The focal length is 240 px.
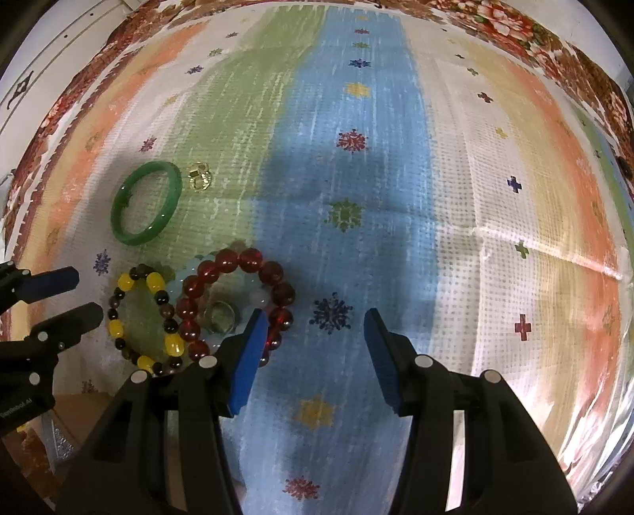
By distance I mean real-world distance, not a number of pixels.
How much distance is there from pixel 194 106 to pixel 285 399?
254mm

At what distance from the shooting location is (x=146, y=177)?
16.4cm

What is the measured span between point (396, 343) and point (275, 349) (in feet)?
0.23

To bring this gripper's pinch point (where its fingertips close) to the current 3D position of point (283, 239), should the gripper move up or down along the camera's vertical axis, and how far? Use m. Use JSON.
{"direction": "up", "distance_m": 0.047}

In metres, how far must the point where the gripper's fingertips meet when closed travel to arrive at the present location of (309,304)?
0.01

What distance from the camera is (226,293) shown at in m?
0.14

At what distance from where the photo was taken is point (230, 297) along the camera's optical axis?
13.6 cm

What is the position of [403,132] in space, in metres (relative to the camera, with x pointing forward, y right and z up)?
(0.159, 0.065, 0.094)

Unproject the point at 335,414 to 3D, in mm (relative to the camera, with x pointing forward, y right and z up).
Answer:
(115, 10, -88)

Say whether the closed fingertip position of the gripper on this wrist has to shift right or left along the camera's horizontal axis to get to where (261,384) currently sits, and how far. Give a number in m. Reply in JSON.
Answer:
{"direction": "left", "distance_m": 0.033}

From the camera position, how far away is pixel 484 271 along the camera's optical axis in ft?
0.43

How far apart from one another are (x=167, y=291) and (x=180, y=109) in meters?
0.18

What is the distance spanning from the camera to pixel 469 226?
0.14 m

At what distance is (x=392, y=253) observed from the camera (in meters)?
0.14

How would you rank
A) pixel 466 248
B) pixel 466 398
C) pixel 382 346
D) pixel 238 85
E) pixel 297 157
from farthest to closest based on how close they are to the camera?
1. pixel 238 85
2. pixel 297 157
3. pixel 466 248
4. pixel 382 346
5. pixel 466 398

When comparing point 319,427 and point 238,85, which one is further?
point 238,85

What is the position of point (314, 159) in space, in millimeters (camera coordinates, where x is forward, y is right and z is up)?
(156, -2, 66)

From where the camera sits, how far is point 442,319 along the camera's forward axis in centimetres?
12.6

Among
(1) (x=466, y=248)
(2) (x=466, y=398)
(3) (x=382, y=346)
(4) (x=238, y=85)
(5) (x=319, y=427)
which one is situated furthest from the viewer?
(4) (x=238, y=85)

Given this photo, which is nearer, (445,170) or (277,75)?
(445,170)

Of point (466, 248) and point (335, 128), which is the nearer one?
point (466, 248)

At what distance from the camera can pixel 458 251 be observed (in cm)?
13.6

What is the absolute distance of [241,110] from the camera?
0.17 metres

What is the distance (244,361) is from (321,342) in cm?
5.5

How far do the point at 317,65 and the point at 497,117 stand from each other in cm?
19.3

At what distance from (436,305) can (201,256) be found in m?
0.15

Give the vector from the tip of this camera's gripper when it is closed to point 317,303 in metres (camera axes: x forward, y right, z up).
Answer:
(0.004, -0.001, 0.011)
